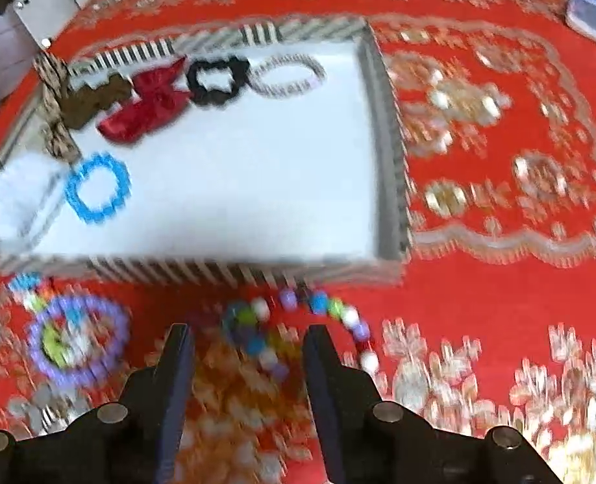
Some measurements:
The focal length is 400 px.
depth at point <498, 267> = 222 mm
depth at point <404, 172> = 214 mm
depth at point <28, 50> = 740 mm
depth at point <518, 350> = 196 mm
depth at point <430, 19> = 362 mm
